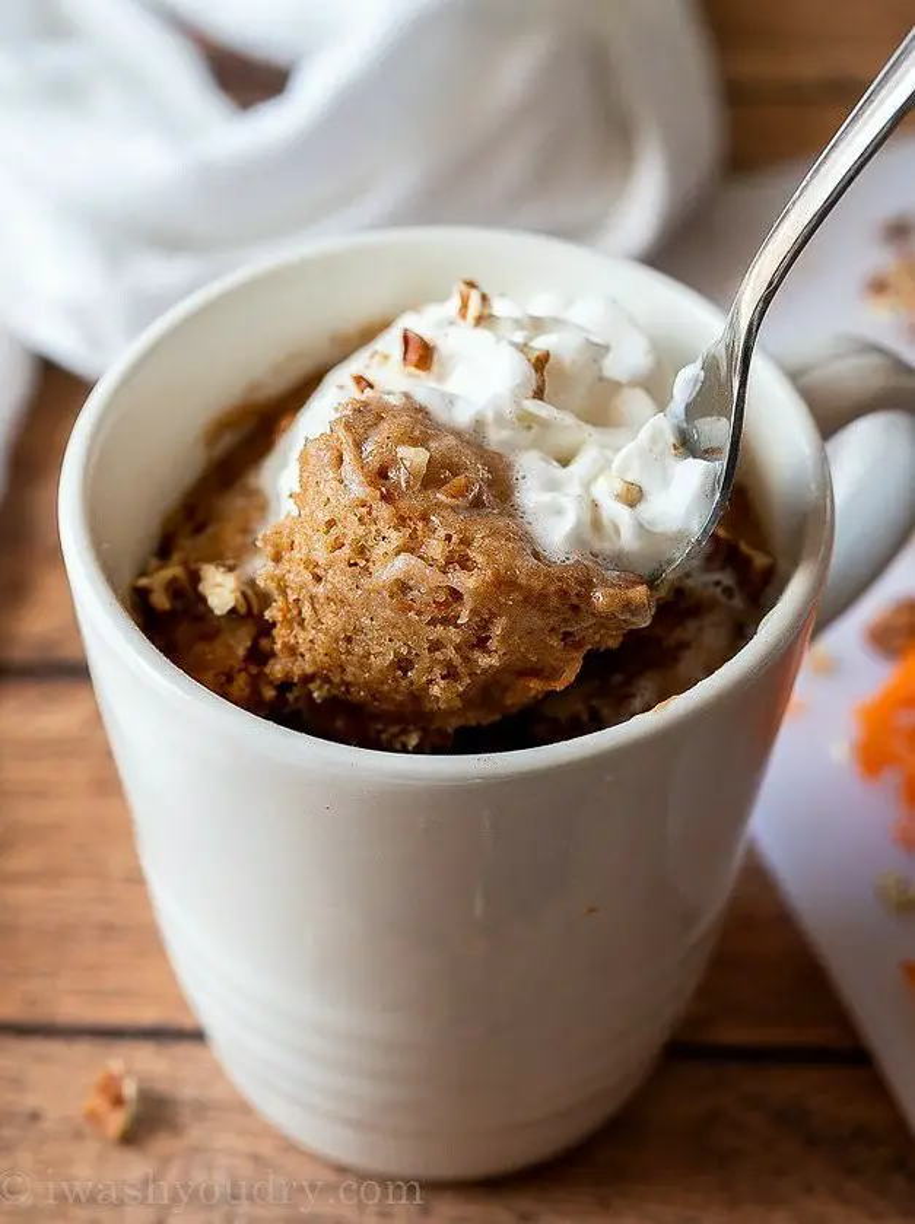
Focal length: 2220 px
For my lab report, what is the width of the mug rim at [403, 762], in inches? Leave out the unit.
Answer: 3
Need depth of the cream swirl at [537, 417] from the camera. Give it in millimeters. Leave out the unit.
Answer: 258
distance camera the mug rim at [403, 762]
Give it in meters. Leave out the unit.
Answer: 0.23
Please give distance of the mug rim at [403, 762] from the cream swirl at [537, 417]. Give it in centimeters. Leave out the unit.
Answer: 5
